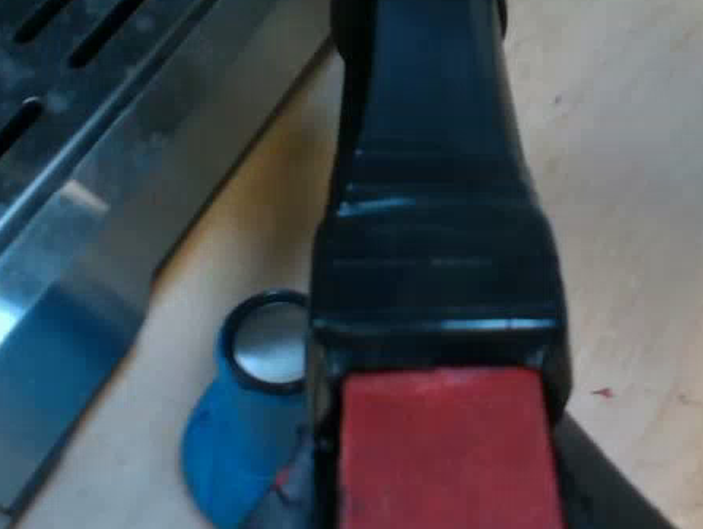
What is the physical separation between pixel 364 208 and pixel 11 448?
0.149 metres

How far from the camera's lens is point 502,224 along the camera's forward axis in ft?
0.330

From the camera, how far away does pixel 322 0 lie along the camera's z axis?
0.284m

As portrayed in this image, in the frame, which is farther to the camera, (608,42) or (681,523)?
(608,42)

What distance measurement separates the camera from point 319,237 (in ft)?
0.337

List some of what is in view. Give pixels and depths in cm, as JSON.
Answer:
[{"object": "blue tamper", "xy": [240, 415], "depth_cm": 19.9}, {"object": "holder", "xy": [430, 193], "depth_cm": 10.4}, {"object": "drip tray", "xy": [26, 193], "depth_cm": 22.2}]

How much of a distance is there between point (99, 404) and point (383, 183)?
0.172 m

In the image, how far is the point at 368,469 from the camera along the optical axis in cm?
8.7

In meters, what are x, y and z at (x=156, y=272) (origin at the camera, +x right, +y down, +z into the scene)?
(-0.055, 0.002, 0.277)

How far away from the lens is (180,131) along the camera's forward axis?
0.242 metres

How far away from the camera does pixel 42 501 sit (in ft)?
0.796

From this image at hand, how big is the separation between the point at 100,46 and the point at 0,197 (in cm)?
5.0

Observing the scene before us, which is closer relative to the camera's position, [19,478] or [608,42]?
[19,478]

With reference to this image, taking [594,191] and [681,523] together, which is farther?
[594,191]

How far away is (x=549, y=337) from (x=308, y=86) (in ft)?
0.769

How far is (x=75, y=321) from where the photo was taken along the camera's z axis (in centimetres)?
22.7

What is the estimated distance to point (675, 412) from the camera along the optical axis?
0.260m

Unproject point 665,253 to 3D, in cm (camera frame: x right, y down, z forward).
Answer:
(9.5, -0.3, 28.7)
